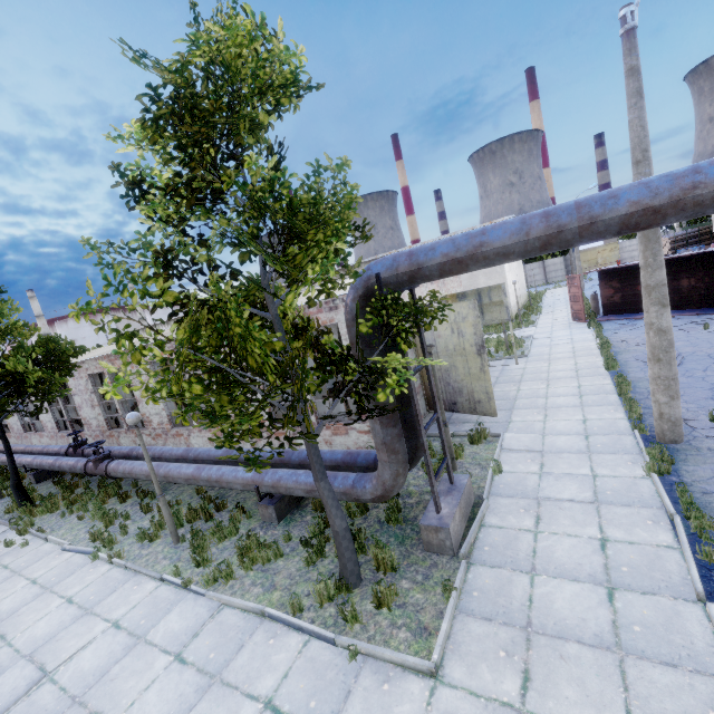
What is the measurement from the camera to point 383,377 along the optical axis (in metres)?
4.95

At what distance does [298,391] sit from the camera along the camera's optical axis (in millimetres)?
4910

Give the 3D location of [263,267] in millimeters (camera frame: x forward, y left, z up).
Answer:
(5324, 1389, 1339)

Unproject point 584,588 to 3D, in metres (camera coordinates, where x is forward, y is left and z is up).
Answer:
(5.21, -3.31, -3.38)

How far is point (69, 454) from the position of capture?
16266 millimetres

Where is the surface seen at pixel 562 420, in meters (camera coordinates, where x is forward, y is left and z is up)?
(10.48, -6.04, -1.85)

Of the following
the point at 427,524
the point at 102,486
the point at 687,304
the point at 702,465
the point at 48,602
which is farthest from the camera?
the point at 687,304

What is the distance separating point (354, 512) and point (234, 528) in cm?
300

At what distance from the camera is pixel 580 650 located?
4418 millimetres

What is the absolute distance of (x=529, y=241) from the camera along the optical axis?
4.66m

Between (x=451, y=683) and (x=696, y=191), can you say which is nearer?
(x=696, y=191)

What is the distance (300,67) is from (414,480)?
867cm

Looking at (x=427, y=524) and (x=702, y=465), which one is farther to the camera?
(x=702, y=465)

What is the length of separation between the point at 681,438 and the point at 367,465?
23.2 ft

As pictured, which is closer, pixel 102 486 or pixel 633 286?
pixel 102 486

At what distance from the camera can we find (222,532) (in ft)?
28.0

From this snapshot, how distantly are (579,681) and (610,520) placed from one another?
10.1 ft

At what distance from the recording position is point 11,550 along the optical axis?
34.9ft

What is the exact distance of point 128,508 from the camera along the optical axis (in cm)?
1159

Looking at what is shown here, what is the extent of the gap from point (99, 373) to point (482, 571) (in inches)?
856

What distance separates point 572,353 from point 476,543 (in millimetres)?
13469

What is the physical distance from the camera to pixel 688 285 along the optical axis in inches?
744

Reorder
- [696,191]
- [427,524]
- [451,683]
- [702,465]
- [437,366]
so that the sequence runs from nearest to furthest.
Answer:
1. [696,191]
2. [451,683]
3. [427,524]
4. [702,465]
5. [437,366]
